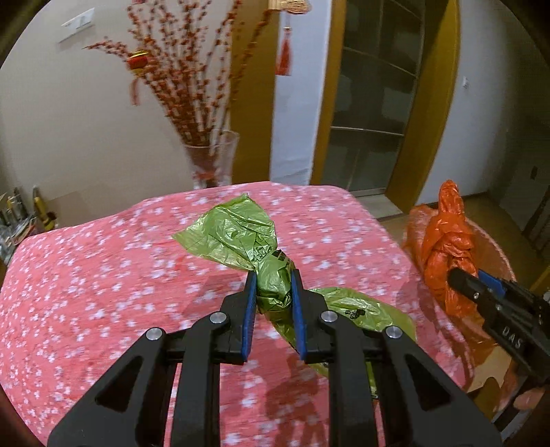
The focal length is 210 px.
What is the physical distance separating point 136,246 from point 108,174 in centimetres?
70.9

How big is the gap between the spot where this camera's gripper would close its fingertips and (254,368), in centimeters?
9.0

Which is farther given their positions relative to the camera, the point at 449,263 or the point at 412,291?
the point at 412,291

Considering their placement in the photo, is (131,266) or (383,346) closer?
(383,346)

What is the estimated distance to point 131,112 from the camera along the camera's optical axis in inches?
22.10

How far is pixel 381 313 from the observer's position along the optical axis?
0.373 ft

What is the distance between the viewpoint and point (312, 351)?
6.3 cm

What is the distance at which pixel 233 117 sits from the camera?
689mm

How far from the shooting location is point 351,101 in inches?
42.16

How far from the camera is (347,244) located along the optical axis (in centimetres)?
26.0

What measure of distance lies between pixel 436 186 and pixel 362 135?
0.900 m

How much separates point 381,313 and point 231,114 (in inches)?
29.70

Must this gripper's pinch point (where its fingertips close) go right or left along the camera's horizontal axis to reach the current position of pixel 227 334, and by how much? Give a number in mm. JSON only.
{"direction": "left", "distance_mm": 17}

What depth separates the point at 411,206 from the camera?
1.434m

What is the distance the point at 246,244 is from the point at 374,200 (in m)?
1.723

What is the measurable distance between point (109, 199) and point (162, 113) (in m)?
0.454

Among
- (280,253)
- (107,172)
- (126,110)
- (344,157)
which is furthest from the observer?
(344,157)

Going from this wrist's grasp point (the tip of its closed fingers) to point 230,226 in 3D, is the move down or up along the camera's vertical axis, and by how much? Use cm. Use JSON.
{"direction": "up", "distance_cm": 3.3}

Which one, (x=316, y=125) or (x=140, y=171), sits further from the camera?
(x=316, y=125)

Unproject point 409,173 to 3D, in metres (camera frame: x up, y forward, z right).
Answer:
(0.391, 1.379, 1.058)

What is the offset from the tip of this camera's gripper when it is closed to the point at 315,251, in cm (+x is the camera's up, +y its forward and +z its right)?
(0.1, 11.8, 4.9)

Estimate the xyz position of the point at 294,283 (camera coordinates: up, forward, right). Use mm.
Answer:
(-31, 106, 10)

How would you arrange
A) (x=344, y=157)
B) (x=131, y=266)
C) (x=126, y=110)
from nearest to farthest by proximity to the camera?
1. (x=131, y=266)
2. (x=126, y=110)
3. (x=344, y=157)

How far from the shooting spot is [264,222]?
14.6 cm

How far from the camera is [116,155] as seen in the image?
63.3 cm

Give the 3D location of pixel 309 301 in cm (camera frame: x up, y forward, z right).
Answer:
(-3.5, 9.0, 1.6)

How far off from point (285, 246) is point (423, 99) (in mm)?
1617
